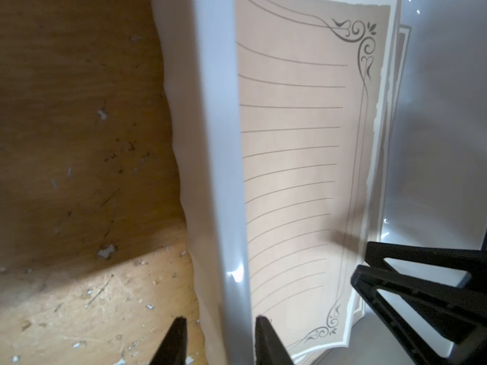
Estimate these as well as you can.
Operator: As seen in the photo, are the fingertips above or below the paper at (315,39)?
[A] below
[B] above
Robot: [A] below
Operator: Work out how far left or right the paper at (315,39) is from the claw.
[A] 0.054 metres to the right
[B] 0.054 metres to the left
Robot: [A] 0.054 metres to the right
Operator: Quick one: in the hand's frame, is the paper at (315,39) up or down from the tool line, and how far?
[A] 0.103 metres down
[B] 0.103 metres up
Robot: [B] 0.103 metres up
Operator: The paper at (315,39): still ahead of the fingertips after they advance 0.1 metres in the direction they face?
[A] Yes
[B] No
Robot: [B] No
